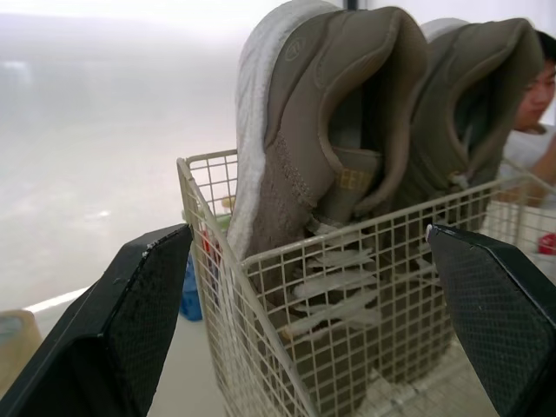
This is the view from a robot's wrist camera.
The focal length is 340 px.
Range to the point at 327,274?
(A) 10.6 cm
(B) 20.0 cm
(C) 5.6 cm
(B) 20.0 cm

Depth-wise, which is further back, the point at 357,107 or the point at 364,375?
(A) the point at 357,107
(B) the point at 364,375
(B) the point at 364,375

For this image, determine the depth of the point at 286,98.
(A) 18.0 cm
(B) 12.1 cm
(A) 18.0 cm

